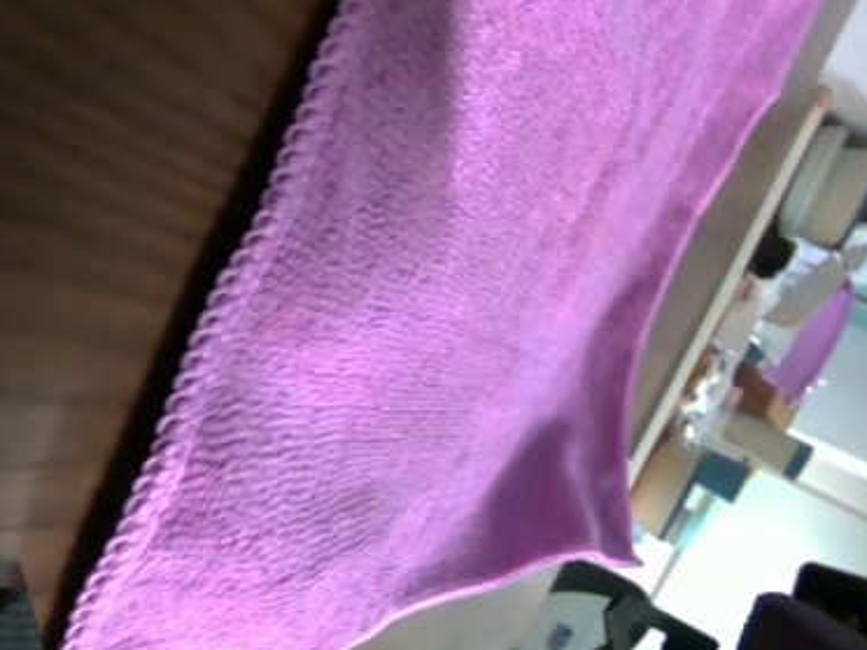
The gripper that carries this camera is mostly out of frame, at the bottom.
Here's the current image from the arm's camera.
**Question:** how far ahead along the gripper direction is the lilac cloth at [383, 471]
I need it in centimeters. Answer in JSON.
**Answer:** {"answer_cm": 8.2}

